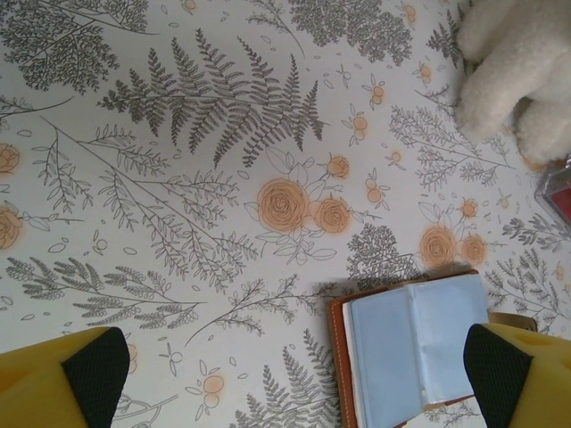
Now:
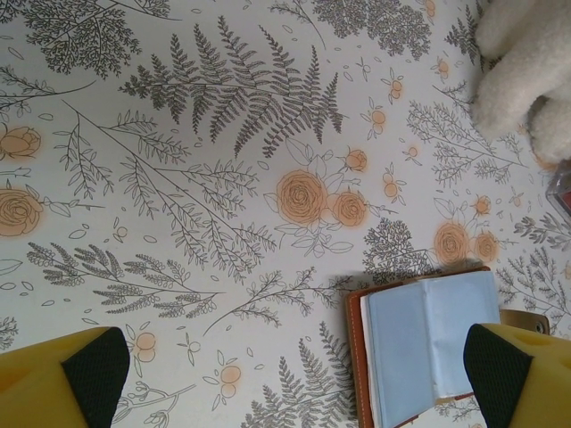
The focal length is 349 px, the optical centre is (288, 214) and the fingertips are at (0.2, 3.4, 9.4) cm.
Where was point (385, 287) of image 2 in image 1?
[370, 293]
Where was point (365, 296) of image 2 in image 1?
[347, 302]
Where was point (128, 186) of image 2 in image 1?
[108, 199]
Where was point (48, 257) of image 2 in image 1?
[28, 271]
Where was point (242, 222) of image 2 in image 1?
[223, 232]
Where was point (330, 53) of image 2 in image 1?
[309, 62]
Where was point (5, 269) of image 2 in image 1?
out of view
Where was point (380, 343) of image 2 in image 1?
[364, 349]
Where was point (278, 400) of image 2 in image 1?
[263, 409]
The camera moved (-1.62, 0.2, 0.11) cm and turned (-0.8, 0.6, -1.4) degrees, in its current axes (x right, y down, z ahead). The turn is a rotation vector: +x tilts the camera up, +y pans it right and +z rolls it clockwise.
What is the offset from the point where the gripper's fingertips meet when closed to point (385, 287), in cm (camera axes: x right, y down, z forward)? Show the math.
In image 1: (370, 293)
Lens distortion: small
Without the rotation = (370, 293) rotated by (0.8, -0.6, 1.4) degrees = (364, 290)
Shift in x = 364 − 385 = -21 px
Pixels from centre = 364 − 288 = 76 px
Depth = (focal length × move right − pixels from centre × move ahead) / shift = (349 × (-1.62) − 76 × 0.11) / (-21) = (-565.38 − 8.36) / (-21) = -573.74 / (-21) = 27.3 cm
Right of the camera = (x − centre x) × depth / focal length = (385 − 288) × 27.3 / 349 = 7.6 cm
Down from the camera = (y − centre y) × depth / focal length = (287 − 214) × 27.3 / 349 = 5.7 cm
From the fingertips = (right, down, depth) − fingertips = (7.6, 5.7, 27.3) − (0.2, 3.4, 9.4) = (7.4, 2.3, 17.9) cm
Between the fingers? no
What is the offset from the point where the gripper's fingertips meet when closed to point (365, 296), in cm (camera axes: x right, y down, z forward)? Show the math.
In image 1: (347, 302)
Lens distortion: small
Without the rotation = (347, 302) rotated by (0.8, -0.6, 1.4) degrees = (341, 298)
Shift in x = 341 − 365 = -24 px
Pixels from centre = 341 − 288 = 53 px
Depth = (focal length × move right − pixels from centre × move ahead) / shift = (349 × (-1.62) − 53 × 0.11) / (-24) = (-565.38 − 5.83) / (-24) = -571.21 / (-24) = 23.8 cm
Right of the camera = (x − centre x) × depth / focal length = (365 − 288) × 23.8 / 349 = 5.3 cm
Down from the camera = (y − centre y) × depth / focal length = (296 − 214) × 23.8 / 349 = 5.6 cm
From the fingertips = (right, down, depth) − fingertips = (5.3, 5.6, 23.8) − (0.2, 3.4, 9.4) = (5.1, 2.2, 14.4) cm
Between the fingers? no
